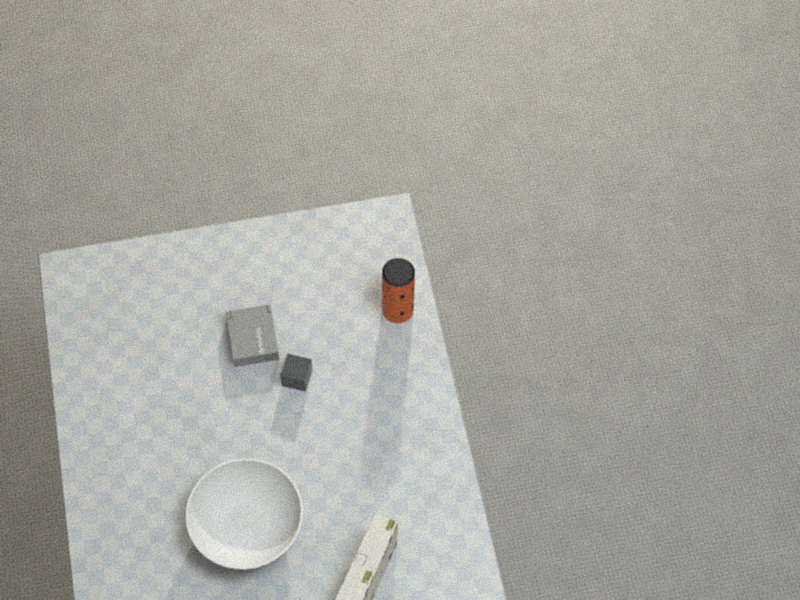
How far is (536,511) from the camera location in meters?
3.14

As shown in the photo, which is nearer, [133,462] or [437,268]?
[133,462]

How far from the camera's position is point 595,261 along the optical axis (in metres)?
3.41

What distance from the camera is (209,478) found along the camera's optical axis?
2.39 m

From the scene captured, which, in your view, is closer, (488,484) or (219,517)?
(219,517)

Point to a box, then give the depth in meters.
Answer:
(252, 335), 2.523 meters

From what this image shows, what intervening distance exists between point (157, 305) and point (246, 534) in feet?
1.42

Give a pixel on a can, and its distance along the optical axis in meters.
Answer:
(398, 290), 2.463 meters

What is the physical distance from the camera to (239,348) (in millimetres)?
2512

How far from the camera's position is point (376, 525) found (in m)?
2.30

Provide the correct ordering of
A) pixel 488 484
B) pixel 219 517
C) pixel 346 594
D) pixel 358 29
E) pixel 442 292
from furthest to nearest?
pixel 358 29 → pixel 442 292 → pixel 488 484 → pixel 219 517 → pixel 346 594

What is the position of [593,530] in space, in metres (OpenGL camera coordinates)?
(0.388, -0.463, -3.120)

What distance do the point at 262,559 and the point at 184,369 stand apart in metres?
0.36

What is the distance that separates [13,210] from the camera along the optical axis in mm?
3460

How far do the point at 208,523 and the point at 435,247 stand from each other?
119.5 centimetres

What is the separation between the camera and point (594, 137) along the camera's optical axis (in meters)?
3.57

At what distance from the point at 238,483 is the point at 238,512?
4.5 centimetres

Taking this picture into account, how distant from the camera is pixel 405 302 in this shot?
2504 millimetres

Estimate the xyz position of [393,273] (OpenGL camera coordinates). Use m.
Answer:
(-0.010, 0.042, -2.459)
